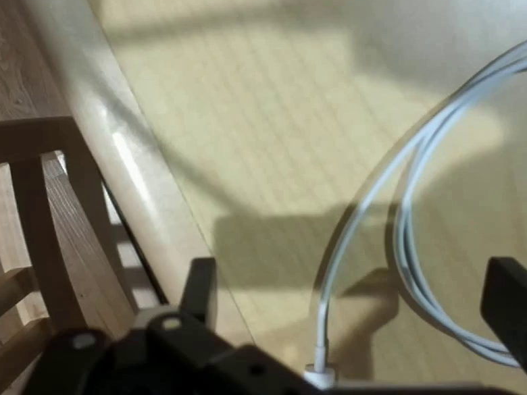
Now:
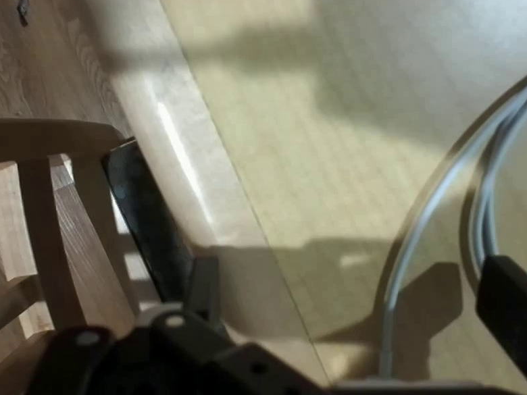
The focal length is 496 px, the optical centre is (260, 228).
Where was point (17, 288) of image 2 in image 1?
[14, 280]
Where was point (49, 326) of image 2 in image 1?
[44, 314]
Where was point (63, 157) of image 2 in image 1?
[56, 153]
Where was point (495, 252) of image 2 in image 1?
[415, 260]
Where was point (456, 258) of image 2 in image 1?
[380, 266]
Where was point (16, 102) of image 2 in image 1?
[15, 90]
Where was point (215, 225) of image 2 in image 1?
[166, 239]
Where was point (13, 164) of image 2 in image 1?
[5, 165]
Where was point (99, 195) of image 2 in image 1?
[92, 187]
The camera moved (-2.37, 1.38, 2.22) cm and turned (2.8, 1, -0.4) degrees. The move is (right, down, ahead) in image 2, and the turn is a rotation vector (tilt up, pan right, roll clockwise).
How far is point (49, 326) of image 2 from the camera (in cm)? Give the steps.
Same point in image 1: (44, 314)
Lens distortion: small
With the camera's turn undone = (44, 314) rotated by (-2.8, -1, 0.4) degrees = (31, 338)
Parallax in x = 31 − 49 = -18 px
Pixels from centre = 31 − 260 = -229 px
Depth = (focal length × move right − pixels from centre × move ahead) ÷ parallax = (496 × (-2.37) − (-229) × 2.22) ÷ (-18) = (-1175.52 − (-508.38)) ÷ (-18) = -667.14 ÷ (-18) = 37.1 cm
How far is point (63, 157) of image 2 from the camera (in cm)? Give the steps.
Same point in image 1: (56, 153)
Lens distortion: small
With the camera's turn undone = (56, 153) rotated by (-2.8, -1, 0.4) degrees = (48, 176)
Parallax in y = 176 − 157 = 19 px
Pixels from centre = 176 − 228 = -52 px
Depth = (focal length × move down − pixels from centre × move ahead) ÷ parallax = (496 × 1.38 − (-52) × 2.22) ÷ 19 = (684.48 − (-115.44)) ÷ 19 = 799.92 ÷ 19 = 42.1 cm
